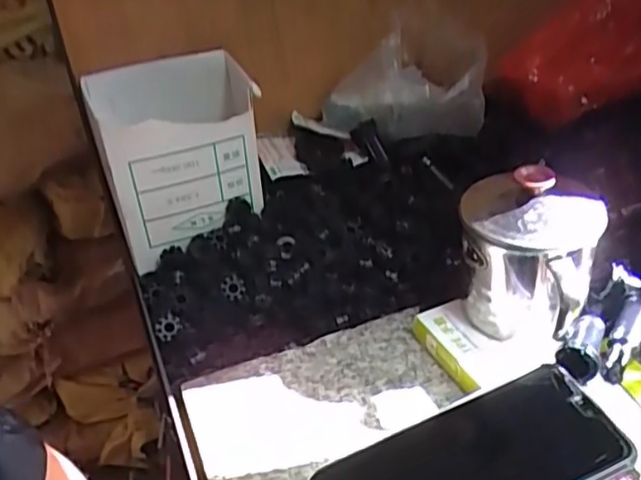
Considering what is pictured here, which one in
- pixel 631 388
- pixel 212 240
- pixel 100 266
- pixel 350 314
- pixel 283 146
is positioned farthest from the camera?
pixel 100 266

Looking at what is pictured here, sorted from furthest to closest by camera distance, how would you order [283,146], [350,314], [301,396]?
1. [283,146]
2. [350,314]
3. [301,396]

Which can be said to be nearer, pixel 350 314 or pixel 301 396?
pixel 301 396

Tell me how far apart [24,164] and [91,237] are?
0.683 feet

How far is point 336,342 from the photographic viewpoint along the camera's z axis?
17.99 inches

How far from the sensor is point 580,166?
535 mm

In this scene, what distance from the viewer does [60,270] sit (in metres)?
1.129

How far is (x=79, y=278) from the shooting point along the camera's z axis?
1112mm

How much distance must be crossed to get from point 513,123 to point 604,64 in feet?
0.308

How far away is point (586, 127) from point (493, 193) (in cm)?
27.9

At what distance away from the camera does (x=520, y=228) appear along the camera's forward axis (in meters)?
0.368

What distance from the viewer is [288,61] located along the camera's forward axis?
64.0 centimetres

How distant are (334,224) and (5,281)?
0.691 meters

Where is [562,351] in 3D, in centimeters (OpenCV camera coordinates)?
(13.7, 6.3, 37.2)

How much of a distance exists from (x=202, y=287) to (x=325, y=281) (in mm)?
95

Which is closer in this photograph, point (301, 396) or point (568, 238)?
point (568, 238)

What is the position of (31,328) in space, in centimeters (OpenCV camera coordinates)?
(-46.8, 14.3, 106.0)

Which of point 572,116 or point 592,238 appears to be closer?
point 592,238

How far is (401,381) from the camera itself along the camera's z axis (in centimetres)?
42.1

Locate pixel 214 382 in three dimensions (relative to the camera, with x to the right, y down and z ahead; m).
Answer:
(-0.070, 0.094, 0.432)

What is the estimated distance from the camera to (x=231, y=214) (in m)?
0.539

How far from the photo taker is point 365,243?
52.5 centimetres

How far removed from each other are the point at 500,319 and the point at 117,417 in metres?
1.074
